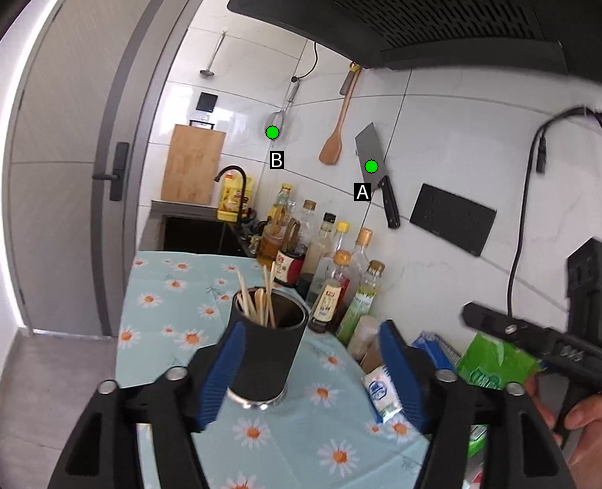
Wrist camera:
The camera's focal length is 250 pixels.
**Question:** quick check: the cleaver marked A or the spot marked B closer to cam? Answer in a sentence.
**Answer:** Weighing the cleaver marked A against the spot marked B for camera distance, the nearer is the cleaver marked A.

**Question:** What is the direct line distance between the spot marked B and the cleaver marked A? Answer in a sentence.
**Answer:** The cleaver marked A lies at a distance from the spot marked B of about 656 millimetres.

